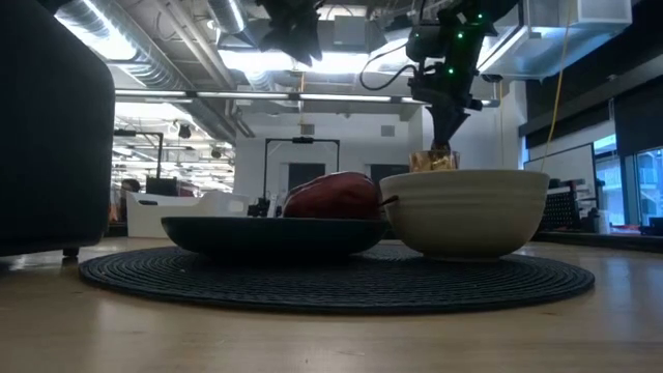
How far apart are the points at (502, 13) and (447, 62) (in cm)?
11.8
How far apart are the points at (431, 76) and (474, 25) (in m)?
0.104
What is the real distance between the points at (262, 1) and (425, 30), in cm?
29.3
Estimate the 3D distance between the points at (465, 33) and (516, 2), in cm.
9.2
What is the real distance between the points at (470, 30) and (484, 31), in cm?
2.1
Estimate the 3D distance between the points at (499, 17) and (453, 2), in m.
0.087
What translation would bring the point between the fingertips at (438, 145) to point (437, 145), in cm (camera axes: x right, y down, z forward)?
-0.5, 0.1, -0.8
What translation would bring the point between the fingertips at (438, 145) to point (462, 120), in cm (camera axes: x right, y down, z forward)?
3.8, -4.4, -1.9
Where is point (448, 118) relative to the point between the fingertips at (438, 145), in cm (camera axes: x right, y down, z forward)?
0.2, -4.3, -4.5
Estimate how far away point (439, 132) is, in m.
0.629
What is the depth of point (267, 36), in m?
0.633
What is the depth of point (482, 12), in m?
0.563
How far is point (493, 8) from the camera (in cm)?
55.9
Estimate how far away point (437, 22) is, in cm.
62.3
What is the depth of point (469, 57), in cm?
57.6
